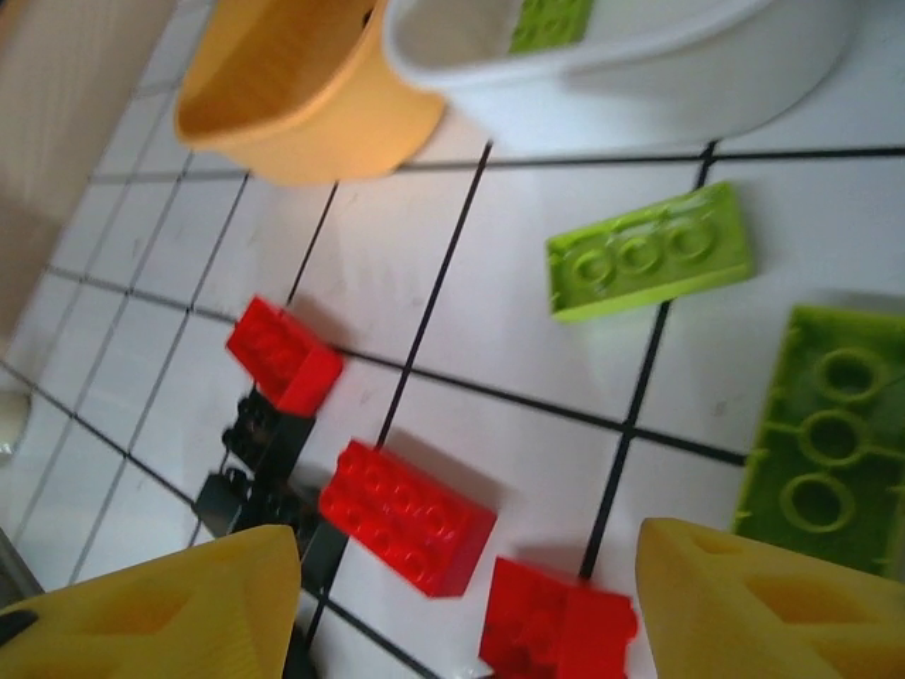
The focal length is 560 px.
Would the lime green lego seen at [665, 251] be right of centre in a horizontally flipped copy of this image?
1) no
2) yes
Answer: 1)
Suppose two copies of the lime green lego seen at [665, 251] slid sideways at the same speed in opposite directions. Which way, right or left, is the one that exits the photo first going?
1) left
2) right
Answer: 2)
